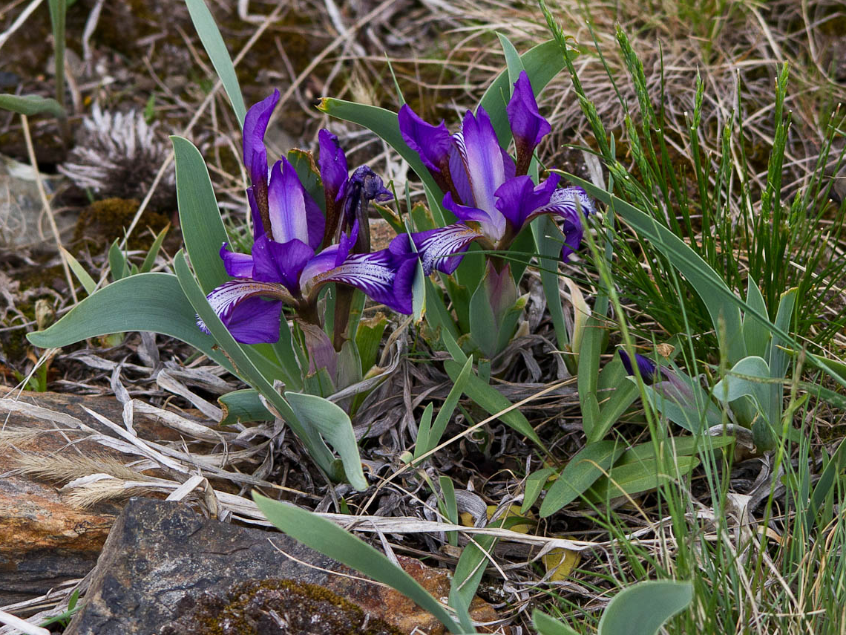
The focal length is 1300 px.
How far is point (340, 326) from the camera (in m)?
0.438
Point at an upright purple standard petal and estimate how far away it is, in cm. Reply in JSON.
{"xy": [258, 151], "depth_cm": 41.4}
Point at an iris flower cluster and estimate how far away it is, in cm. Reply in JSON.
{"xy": [343, 217], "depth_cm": 42.6}
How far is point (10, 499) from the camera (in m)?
0.426
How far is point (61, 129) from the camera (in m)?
0.616
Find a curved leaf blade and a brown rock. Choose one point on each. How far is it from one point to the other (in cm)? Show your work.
Curved leaf blade: pixel (349, 553), depth ≈ 35.2 cm
Brown rock: pixel (221, 570), depth ≈ 39.2 cm
Gap across the image ≈ 4.2 cm
Depth gap = 39.2 − 35.2 = 4.0 cm
Total distance = √(gap across the image² + depth gap²) = √(4.2² + 4.0²) = 5.8 cm
